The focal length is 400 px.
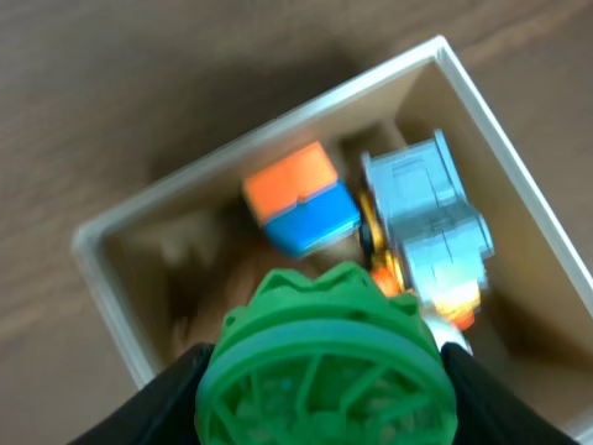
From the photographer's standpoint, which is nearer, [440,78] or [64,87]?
[440,78]

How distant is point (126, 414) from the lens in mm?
66

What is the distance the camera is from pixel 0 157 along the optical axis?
27.9 cm

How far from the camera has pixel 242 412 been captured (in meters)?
0.073

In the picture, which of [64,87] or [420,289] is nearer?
[420,289]

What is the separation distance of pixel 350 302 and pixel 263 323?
17 mm

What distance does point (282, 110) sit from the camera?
0.282 meters

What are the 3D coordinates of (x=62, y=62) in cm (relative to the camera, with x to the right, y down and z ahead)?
(-16.2, -11.1, 28.5)

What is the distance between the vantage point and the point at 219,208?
0.268m

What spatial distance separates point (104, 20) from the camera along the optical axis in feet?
0.946

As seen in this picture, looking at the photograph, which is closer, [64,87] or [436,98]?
[436,98]

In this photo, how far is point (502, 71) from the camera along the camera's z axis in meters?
0.285

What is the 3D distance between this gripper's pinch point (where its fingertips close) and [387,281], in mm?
131

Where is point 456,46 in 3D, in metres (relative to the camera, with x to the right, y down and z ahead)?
(0.117, -0.129, 0.287)

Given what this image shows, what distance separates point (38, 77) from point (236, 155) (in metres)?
0.184

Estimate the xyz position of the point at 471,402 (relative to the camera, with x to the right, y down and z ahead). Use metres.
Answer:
(0.029, 0.030, 0.064)

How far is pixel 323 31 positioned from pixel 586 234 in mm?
238

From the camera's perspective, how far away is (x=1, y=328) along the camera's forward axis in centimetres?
26.8

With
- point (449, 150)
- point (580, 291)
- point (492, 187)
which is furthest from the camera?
point (449, 150)

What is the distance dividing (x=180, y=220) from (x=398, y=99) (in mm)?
158

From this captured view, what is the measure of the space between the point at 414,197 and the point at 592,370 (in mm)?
127

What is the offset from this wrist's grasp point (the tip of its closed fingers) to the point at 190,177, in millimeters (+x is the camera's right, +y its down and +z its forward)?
(-53, -55, 94)

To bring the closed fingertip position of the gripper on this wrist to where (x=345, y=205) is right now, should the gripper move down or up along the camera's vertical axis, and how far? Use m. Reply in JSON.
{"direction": "up", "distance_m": 0.043}

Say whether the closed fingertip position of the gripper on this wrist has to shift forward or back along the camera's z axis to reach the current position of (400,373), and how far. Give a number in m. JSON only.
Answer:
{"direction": "back", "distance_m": 0.024}

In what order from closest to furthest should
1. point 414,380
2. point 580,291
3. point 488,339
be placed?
point 414,380 → point 580,291 → point 488,339

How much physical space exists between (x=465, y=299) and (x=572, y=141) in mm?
168

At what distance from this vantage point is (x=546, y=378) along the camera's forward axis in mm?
217
